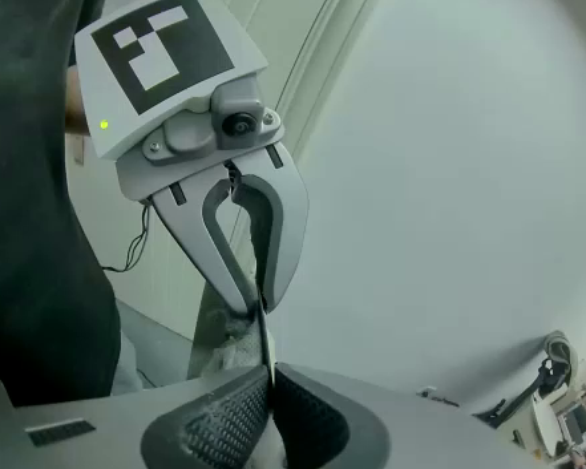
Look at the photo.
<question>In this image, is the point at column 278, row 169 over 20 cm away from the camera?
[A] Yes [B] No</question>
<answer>B</answer>
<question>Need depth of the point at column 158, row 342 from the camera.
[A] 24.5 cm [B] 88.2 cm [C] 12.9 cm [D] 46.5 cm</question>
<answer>B</answer>
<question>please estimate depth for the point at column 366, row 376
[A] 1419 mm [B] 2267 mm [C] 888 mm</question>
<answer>C</answer>
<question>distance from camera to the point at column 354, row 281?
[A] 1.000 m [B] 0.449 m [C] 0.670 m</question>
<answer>C</answer>
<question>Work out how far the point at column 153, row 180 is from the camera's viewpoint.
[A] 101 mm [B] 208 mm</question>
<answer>A</answer>
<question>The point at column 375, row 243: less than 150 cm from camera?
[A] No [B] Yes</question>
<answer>B</answer>
